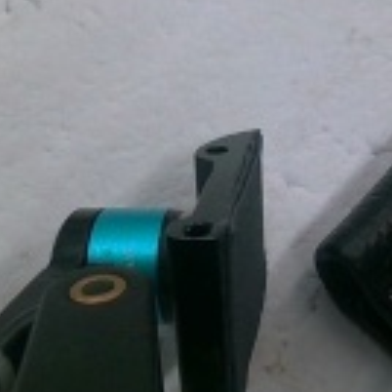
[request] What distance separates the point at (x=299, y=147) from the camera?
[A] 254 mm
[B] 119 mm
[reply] B
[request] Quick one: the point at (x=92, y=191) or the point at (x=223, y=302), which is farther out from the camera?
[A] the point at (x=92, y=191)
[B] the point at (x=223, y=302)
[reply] A
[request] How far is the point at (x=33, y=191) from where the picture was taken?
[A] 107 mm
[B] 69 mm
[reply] A
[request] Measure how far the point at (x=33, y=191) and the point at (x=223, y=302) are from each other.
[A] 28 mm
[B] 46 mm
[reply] B
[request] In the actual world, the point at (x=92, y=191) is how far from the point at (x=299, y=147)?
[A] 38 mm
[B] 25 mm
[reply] A
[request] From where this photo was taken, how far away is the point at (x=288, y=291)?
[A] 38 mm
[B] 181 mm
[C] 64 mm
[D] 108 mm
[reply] D
